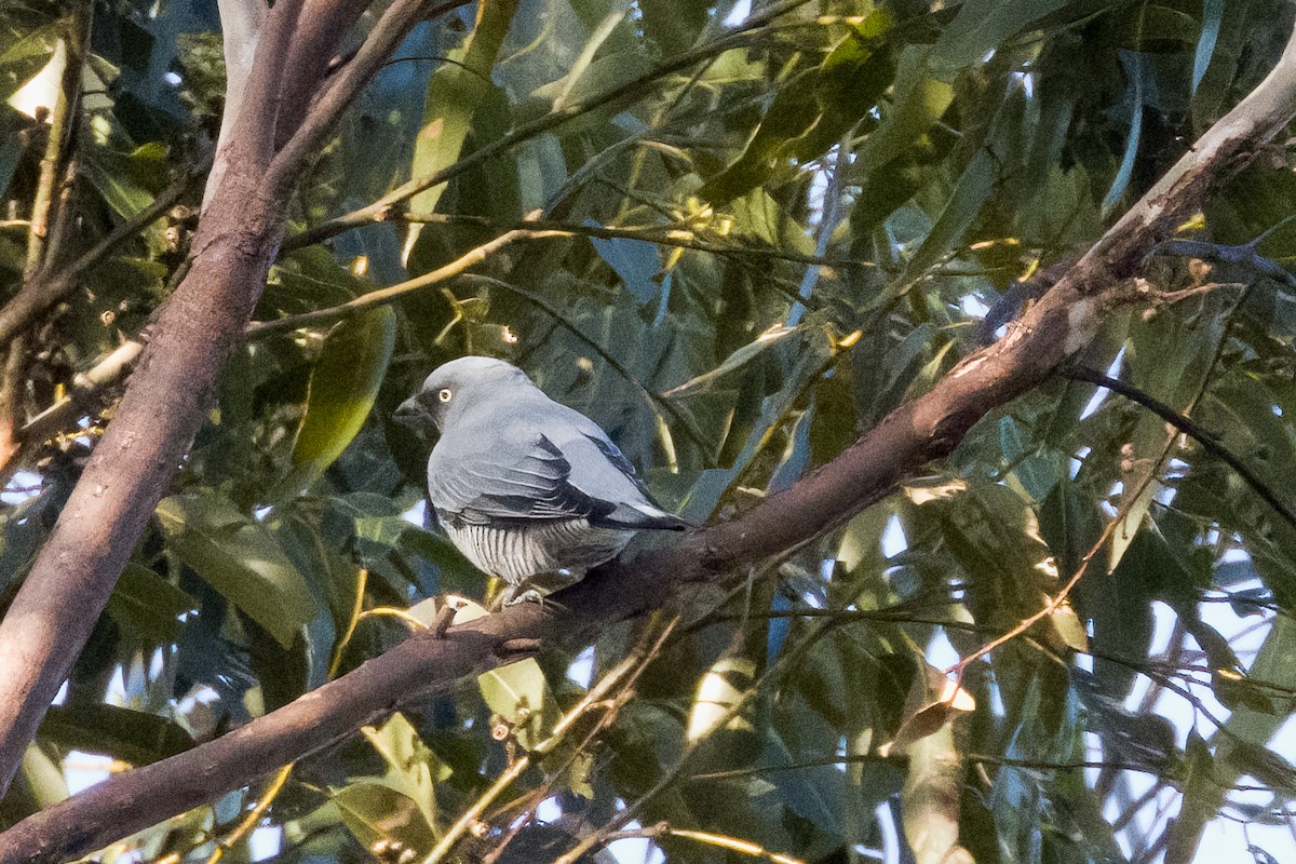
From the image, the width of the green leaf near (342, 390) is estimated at 3.2 cm.
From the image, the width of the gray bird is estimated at 8.9 cm.
